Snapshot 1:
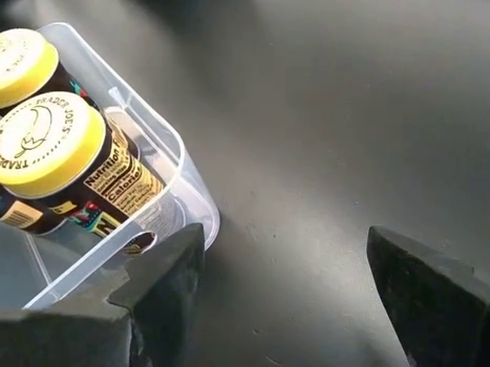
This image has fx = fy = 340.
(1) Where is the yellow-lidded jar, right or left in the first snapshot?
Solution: Left
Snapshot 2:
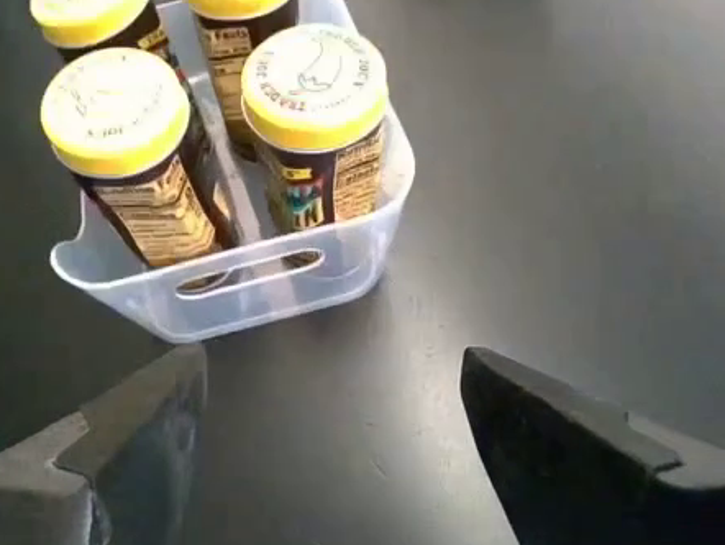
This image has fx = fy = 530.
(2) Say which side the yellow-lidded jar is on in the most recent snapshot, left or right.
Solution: Left
